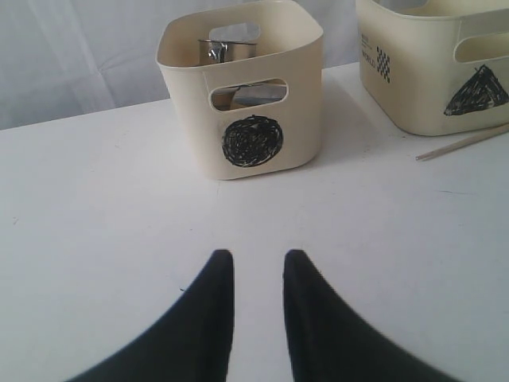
**Question:** What are the camera-frame x, y, z coordinates of the scribbled circle, in centimetres? The axes are x right, y down, z forward.
**Answer:** (0.0, -3.8, 43.3)

**Question:** From the gripper camera's point of view, where exactly is the triangle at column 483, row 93? Please answer with x, y, z in centimetres using the axes x right, y down, z forward.
**Answer:** (25.9, -9.0, 44.5)

